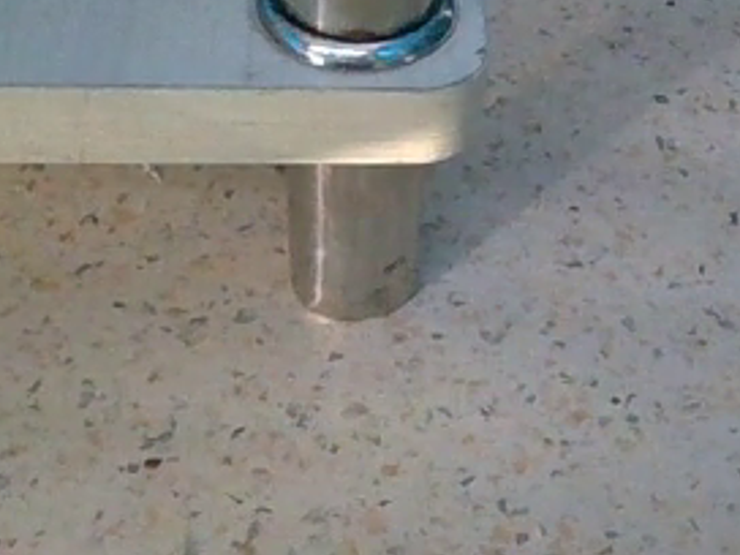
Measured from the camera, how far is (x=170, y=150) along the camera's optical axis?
0.160 m

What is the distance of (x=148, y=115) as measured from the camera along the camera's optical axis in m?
0.155

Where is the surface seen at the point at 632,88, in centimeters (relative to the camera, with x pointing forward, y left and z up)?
(25.2, -6.4, 4.6)

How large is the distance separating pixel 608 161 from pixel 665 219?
0.065ft

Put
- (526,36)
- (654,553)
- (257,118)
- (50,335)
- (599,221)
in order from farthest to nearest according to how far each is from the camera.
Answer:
(526,36)
(599,221)
(50,335)
(654,553)
(257,118)

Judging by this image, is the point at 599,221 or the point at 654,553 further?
the point at 599,221

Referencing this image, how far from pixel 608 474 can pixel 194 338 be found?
0.080m

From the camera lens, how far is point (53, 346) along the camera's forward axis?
0.663ft

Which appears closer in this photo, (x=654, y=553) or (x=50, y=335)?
(x=654, y=553)

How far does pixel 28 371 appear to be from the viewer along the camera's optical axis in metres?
0.199

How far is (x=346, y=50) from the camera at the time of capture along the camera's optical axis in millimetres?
155

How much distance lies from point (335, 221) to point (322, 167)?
0.045 feet

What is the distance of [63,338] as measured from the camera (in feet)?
0.667

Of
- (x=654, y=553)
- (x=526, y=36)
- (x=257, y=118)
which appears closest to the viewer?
(x=257, y=118)

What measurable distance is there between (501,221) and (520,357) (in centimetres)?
3.4

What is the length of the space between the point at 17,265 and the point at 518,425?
0.101 metres

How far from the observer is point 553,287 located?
213 mm

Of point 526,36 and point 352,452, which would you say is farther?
point 526,36

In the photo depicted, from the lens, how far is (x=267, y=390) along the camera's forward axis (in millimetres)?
197

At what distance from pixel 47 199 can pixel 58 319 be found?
3.1 centimetres

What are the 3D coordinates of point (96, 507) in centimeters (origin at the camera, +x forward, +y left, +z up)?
(18.3, 4.4, -3.7)

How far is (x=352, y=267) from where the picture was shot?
7.73 inches

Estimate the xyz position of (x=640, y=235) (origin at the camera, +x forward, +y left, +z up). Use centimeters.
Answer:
(22.3, -5.8, 0.9)
